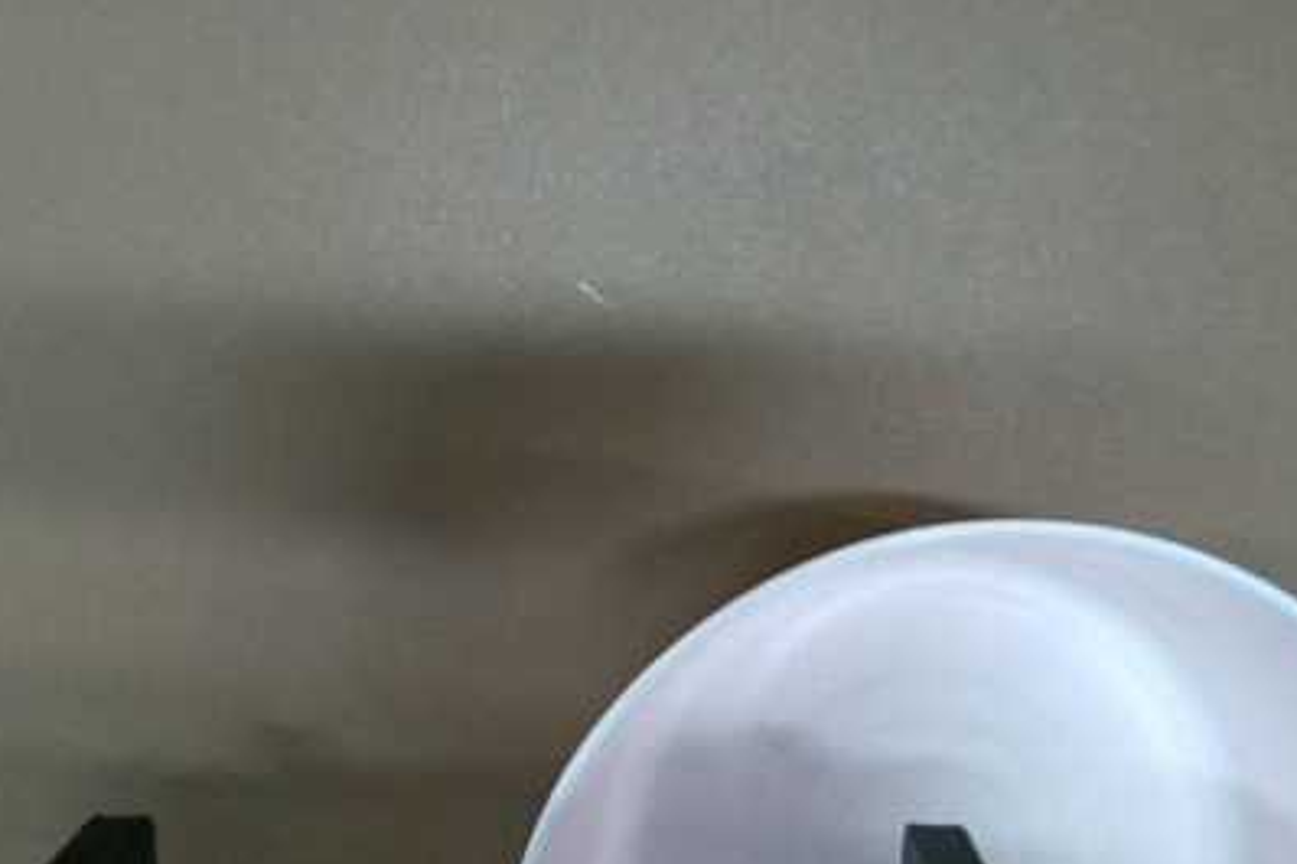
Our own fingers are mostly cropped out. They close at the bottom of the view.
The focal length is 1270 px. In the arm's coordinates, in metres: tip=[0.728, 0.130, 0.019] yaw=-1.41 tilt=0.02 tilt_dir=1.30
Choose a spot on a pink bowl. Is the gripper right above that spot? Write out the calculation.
Pink bowl: at (1191, 784)
Going straight down, the gripper lands at: (540, 813)
Offset right in the image ~ 0.096 m
Offset up in the image ~ -0.003 m
Image right, in the arm's axes = (cos(yaw), sin(yaw)) = (cos(-1.41), sin(-1.41)) = (0.160, -0.987)
Image up, in the arm's axes = (-sin(yaw), cos(yaw)) = (0.987, 0.160)
Move = offset right * image right + offset up * image up = 0.096 * (0.160, -0.987) + (-0.003) * (0.987, 0.160) = (0.012, -0.095) m
Goal = tip + move = (0.728, 0.130) + (0.012, -0.095) = (0.740, 0.035) m
Length of the move = sqrt(0.012**2 + (-0.095)**2) = 0.096 m
Lined up (within 0.02 m)? 0.096 >= 0.02, so no
